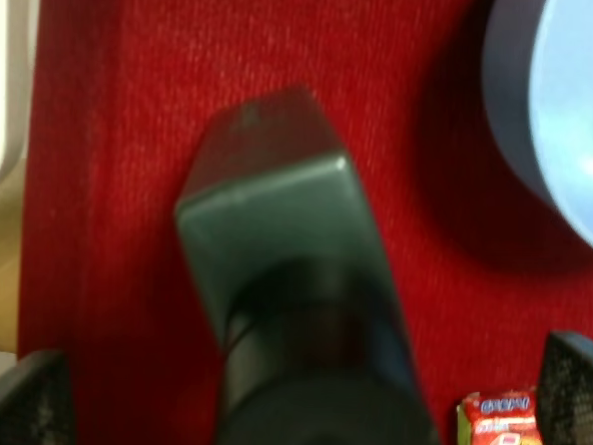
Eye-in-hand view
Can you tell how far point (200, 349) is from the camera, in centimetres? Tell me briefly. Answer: Measured from the camera, point (200, 349) is 23.2 centimeters away.
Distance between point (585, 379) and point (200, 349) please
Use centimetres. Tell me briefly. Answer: Point (200, 349) lies at a distance from point (585, 379) of about 15.4 centimeters.
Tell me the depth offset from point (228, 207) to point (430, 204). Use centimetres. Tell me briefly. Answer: Seen from the camera, point (430, 204) lies further off than point (228, 207) by about 11.1 centimeters.
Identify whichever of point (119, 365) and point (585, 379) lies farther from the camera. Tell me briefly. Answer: As for point (119, 365) and point (585, 379), the farther away is point (119, 365).
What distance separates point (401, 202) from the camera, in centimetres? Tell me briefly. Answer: From the lens, point (401, 202) is about 21.8 centimeters away.
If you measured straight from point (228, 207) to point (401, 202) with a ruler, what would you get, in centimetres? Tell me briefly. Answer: The real-world distance between point (228, 207) and point (401, 202) is approximately 12.1 centimeters.
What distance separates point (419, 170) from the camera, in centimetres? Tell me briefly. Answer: The estimated depth of point (419, 170) from the camera is 21.5 centimeters.
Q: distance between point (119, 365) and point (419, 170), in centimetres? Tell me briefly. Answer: Point (119, 365) and point (419, 170) sit about 13.3 centimeters from each other.
